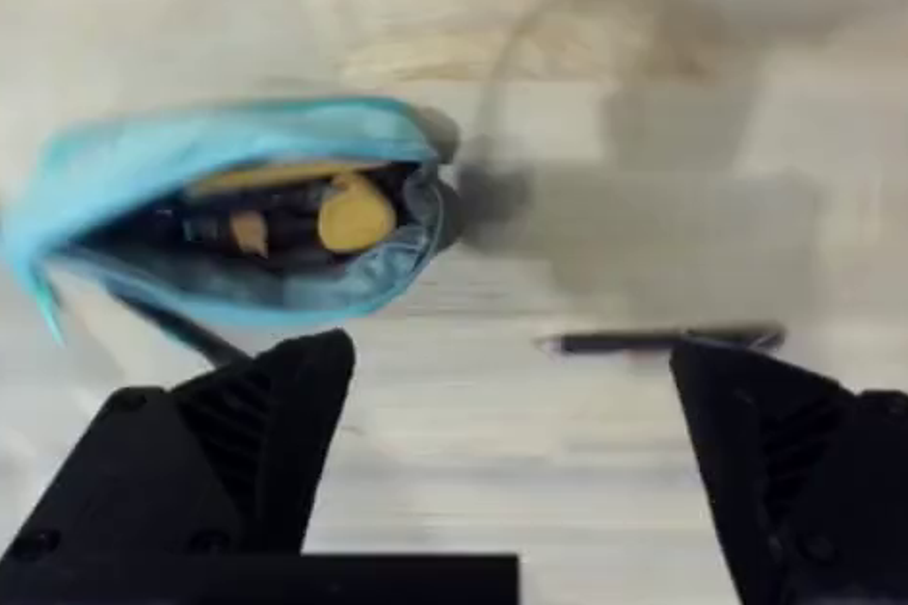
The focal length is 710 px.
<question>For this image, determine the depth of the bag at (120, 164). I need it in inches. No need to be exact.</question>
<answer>Depth: 14 inches.</answer>
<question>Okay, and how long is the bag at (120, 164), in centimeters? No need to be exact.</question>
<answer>Best guess, 22 centimeters.</answer>
